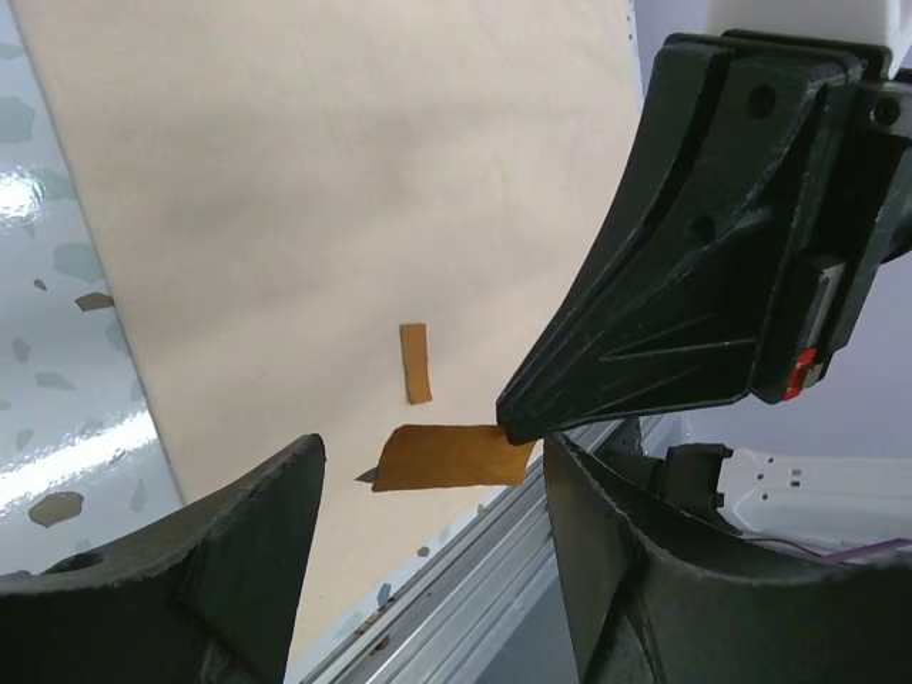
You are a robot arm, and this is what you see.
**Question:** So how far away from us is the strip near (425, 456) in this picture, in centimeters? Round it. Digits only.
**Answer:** 16

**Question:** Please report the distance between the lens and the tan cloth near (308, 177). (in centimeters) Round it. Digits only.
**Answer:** 32

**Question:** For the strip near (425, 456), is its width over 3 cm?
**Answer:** no

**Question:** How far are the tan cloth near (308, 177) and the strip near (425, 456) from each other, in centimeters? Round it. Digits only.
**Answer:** 22

